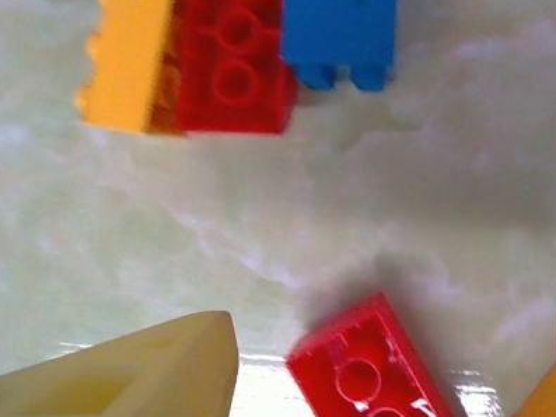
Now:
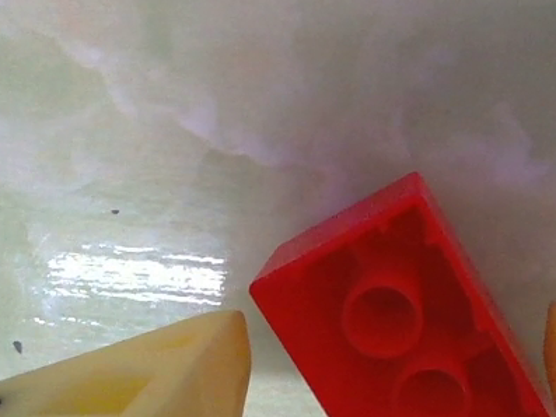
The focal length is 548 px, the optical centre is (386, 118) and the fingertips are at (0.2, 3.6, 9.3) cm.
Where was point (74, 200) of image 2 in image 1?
[171, 308]
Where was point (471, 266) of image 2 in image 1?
[411, 349]
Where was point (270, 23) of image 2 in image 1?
[297, 202]
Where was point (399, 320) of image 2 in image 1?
[369, 381]
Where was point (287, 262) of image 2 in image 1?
[306, 346]
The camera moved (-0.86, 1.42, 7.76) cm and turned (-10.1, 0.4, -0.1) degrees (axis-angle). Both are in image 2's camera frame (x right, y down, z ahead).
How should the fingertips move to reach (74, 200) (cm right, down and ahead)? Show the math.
Match in image 1: (171, 308)
Lens distortion: small
With the camera's turn undone = (171, 308) rotated by (10.1, -0.4, 0.1) degrees = (176, 205)
Shift in x = 176 - 74 = 102 px
Pixels from centre = 176 - 386 = -210 px
Depth = (focal length * move right - pixels from centre * move ahead) / shift = (548 * (-0.86) - (-210) * 7.76) / 102 = (-471.28 - (-1629.6)) / 102 = 1158.32 / 102 = 11.4 cm
Right of the camera = (x - centre x) * depth / focal length = (74 - 386) * 11.4 / 548 = -6.5 cm
Down from the camera = (y - centre y) * depth / focal length = (200 - 118) * 11.4 / 548 = 1.7 cm
From the fingertips = (right, down, depth) - fingertips = (-6.5, 1.7, 11.4) - (0.2, 3.6, 9.3) = (-6.7, -1.9, 2.1) cm
Between the fingers? no
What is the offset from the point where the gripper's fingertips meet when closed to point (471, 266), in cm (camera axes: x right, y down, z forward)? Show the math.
Match in image 1: (411, 349)
Lens distortion: small
With the camera's turn undone = (411, 349) rotated by (10.1, -0.4, 0.1) degrees = (406, 242)
Shift in x = 406 - 471 = -65 px
Pixels from centre = 406 - 386 = 20 px
Depth = (focal length * move right - pixels from centre * move ahead) / shift = (548 * (-0.86) - 20 * 7.76) / (-65) = (-471.28 - 155.2) / (-65) = -626.48 / (-65) = 9.6 cm
Right of the camera = (x - centre x) * depth / focal length = (471 - 386) * 9.6 / 548 = 1.5 cm
Down from the camera = (y - centre y) * depth / focal length = (266 - 118) * 9.6 / 548 = 2.6 cm
From the fingertips = (right, down, depth) - fingertips = (1.5, 2.6, 9.6) - (0.2, 3.6, 9.3) = (1.3, -1.0, 0.3) cm
Between the fingers? maybe
